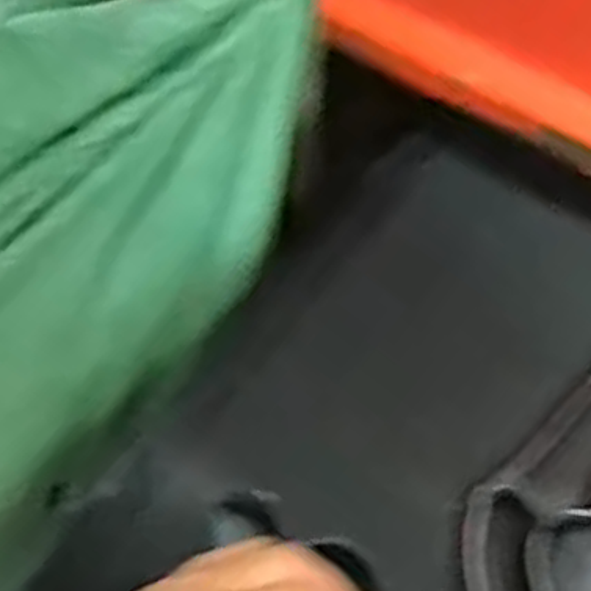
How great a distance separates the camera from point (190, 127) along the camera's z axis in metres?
0.56

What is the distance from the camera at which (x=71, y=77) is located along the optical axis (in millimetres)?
526

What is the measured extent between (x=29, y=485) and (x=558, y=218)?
1.236 feet

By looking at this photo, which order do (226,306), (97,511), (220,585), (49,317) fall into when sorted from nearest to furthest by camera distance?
(220,585), (97,511), (49,317), (226,306)

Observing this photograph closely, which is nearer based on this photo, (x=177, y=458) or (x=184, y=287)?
(x=177, y=458)

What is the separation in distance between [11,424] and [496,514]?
10.92 inches

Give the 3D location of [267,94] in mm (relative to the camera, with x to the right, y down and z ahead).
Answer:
(-16, -111, 582)

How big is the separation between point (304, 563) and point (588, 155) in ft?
1.02

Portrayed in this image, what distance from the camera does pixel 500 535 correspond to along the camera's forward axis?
1.666 feet

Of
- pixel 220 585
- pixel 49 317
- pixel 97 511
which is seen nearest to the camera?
pixel 220 585

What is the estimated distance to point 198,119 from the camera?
56.2 centimetres

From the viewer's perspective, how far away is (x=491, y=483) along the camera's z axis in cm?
51.7

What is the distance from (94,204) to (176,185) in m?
0.05

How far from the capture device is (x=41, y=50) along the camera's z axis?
525 mm

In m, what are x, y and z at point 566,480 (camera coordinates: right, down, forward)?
(0.142, 0.096, 0.527)

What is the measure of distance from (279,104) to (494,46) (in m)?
0.12

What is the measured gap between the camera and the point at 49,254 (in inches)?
21.82

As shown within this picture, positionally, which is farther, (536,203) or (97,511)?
(536,203)

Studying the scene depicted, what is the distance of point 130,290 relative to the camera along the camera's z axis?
590mm

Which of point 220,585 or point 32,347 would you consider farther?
point 32,347

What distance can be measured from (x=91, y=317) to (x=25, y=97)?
0.13 metres

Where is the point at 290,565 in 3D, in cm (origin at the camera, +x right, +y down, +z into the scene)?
(-0.2, 10.3, 38.5)

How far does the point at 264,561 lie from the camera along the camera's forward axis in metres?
0.38
